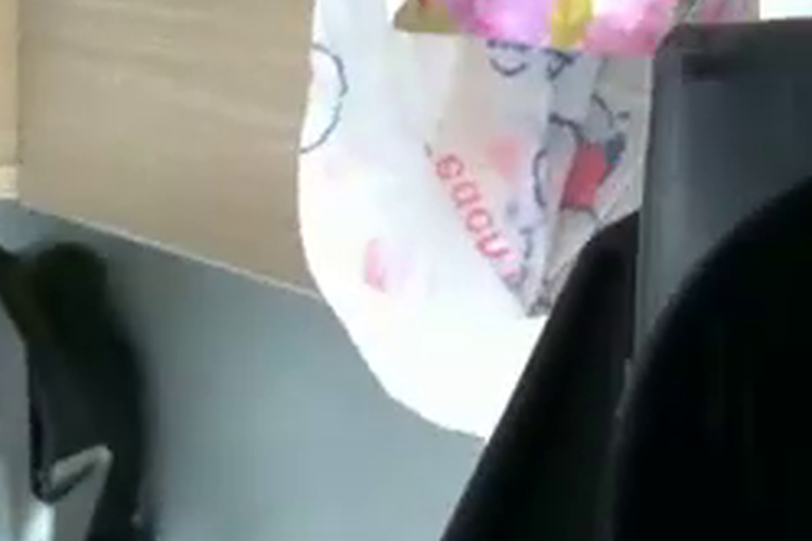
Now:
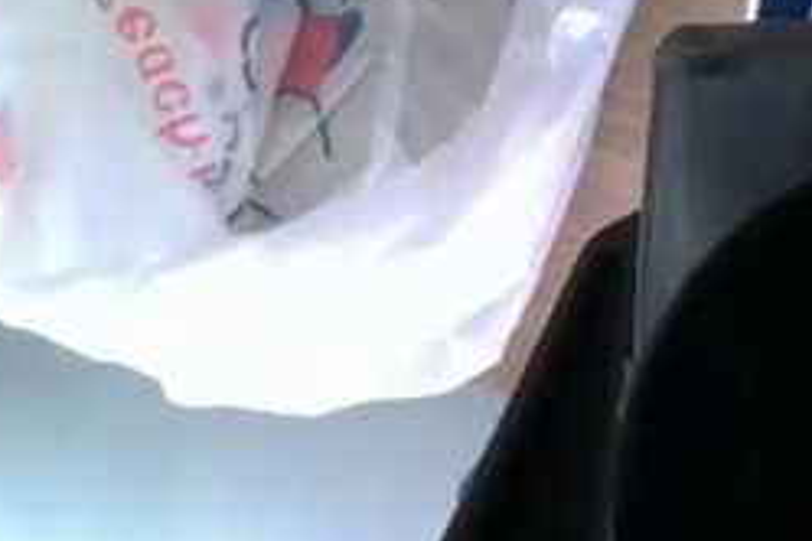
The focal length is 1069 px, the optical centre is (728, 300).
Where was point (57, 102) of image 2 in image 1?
[405, 231]
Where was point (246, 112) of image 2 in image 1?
[538, 226]
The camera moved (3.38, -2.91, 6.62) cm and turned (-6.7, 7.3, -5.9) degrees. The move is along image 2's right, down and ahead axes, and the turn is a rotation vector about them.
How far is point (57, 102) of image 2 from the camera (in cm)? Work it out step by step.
In image 1: (405, 231)
Lens distortion: small
With the camera's turn undone = (405, 231) rotated by (6.7, -7.3, 5.9) degrees = (259, 55)
Disparity in x = 259 − 57 = 202 px
Pixels from centre = 259 − 728 = -469 px
Depth = (focal length × move right − pixels from centre × move ahead) / disparity = (1069 × 3.38 − (-469) × 6.62) / 202 = (3613.22 − (-3104.78)) / 202 = 6718 / 202 = 33.3 cm
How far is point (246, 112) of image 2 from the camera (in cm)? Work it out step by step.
In image 1: (538, 226)
Lens distortion: small
With the camera's turn undone = (538, 226) rotated by (6.7, -7.3, 5.9) degrees = (405, 67)
Disparity in x = 405 − 246 = 159 px
Pixels from centre = 405 − 728 = -323 px
Depth = (focal length × move right − pixels from centre × move ahead) / disparity = (1069 × 3.38 − (-323) × 6.62) / 159 = (3613.22 − (-2138.26)) / 159 = 5751.48 / 159 = 36.2 cm
